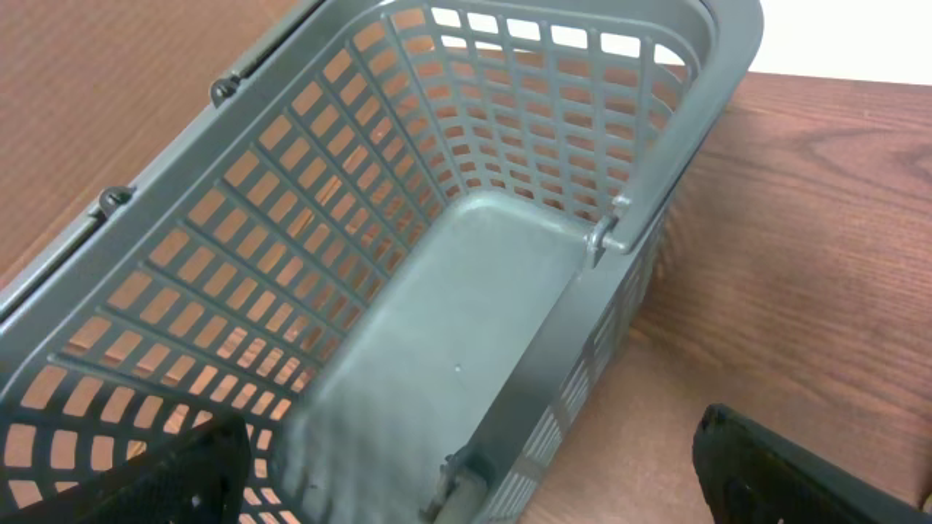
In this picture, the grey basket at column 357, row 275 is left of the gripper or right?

left

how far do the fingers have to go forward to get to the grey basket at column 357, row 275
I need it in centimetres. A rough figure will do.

34

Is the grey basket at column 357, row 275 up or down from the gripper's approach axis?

down

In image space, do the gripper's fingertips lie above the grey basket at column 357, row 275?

no

